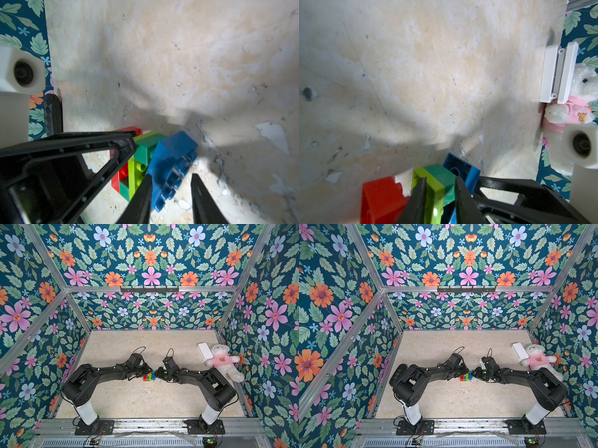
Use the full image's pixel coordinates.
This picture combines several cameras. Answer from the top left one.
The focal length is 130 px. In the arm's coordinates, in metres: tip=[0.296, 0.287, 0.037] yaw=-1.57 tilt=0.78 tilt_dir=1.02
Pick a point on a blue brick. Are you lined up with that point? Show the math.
Blue brick: pixel (172, 153)
Spot straight below the gripper: (168, 180)
Gap right in the image ≈ 0.005 m
Gap up in the image ≈ 0.021 m
Image right, in the arm's axes = (cos(yaw), sin(yaw)) = (cos(-1.57), sin(-1.57)) = (0.001, -1.000)
Image up, in the arm's axes = (-sin(yaw), cos(yaw)) = (1.000, 0.001)
Move = gap right × image right + gap up × image up = 0.005 × (0.001, -1.000) + 0.021 × (1.000, 0.001) = (0.021, -0.005) m
Goal = tip + move = (0.296, 0.287) + (0.021, -0.005) = (0.317, 0.282) m
Distance to move = √(0.021² + (-0.005)²) = 0.022 m
Lined up (within 0.02 m)? 0.022 ≥ 0.02, so no
